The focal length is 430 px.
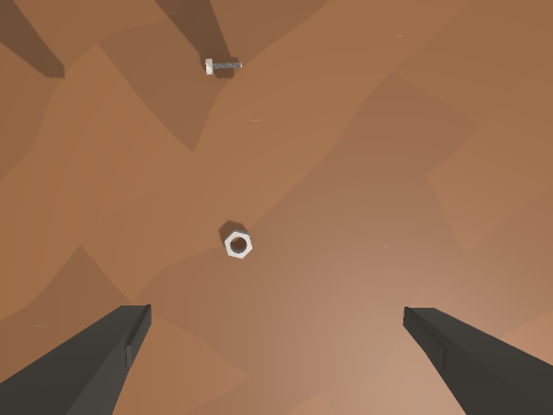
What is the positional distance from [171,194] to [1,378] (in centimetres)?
14.1

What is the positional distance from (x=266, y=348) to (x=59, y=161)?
0.484 feet

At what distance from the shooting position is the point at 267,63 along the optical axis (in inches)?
8.26

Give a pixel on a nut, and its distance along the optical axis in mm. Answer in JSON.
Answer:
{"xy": [241, 251], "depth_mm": 219}

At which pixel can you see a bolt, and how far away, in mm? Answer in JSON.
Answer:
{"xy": [218, 66], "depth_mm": 203}

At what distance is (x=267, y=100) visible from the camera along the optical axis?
0.21 meters

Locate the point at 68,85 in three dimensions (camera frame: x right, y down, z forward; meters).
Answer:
(-0.103, -0.060, 0.203)

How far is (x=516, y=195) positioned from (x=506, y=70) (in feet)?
0.21

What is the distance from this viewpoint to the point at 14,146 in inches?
8.07

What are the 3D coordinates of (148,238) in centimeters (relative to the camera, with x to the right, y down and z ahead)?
(-6.7, 1.6, 21.8)

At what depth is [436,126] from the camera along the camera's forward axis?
0.729ft

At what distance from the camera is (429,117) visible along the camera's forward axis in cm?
22.1

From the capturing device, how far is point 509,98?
0.22 metres

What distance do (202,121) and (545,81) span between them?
17.2cm

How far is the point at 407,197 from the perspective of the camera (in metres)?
0.23

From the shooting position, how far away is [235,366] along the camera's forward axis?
234 mm
